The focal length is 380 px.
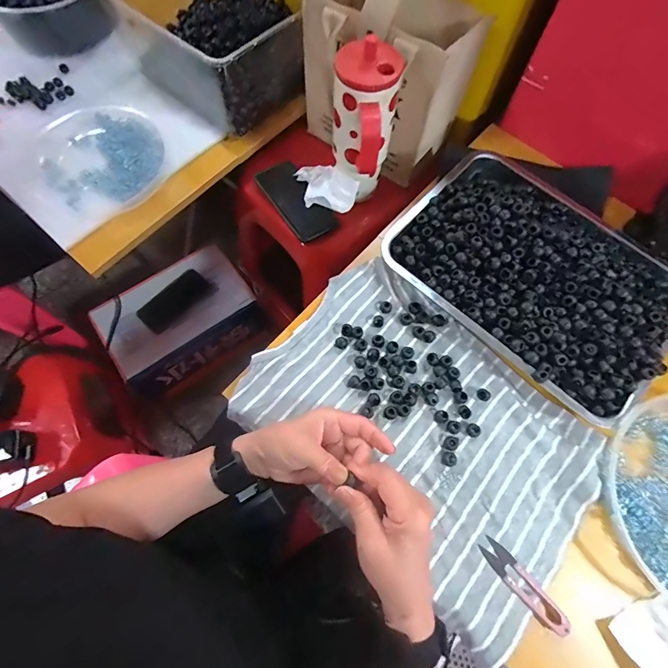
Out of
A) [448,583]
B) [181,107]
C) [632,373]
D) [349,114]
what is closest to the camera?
[448,583]

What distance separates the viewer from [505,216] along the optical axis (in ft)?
1.490

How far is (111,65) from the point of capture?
680 mm

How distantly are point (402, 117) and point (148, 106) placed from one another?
1.530 ft

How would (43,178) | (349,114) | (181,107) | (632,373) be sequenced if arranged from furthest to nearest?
(181,107) → (43,178) → (349,114) → (632,373)

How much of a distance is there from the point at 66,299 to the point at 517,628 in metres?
1.178

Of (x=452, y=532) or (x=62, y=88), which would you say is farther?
(x=62, y=88)

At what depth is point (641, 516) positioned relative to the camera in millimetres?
401

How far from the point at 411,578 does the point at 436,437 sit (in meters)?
0.159

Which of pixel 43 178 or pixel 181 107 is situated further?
pixel 181 107

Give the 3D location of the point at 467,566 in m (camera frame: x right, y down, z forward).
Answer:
(0.138, 0.241, 0.393)

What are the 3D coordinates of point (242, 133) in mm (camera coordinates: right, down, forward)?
(-154, -337, 635)

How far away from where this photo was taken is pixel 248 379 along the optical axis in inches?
17.84

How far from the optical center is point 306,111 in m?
0.676

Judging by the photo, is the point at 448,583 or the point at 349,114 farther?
the point at 349,114

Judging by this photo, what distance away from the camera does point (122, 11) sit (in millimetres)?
673

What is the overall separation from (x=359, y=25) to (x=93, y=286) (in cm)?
91.9

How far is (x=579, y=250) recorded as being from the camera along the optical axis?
1.466ft

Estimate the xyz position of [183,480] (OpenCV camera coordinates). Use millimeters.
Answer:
(-155, 151, 389)

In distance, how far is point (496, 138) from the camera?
2.010 ft

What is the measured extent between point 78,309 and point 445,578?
106.1 cm

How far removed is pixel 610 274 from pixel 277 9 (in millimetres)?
697

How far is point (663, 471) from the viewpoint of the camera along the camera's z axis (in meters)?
0.423
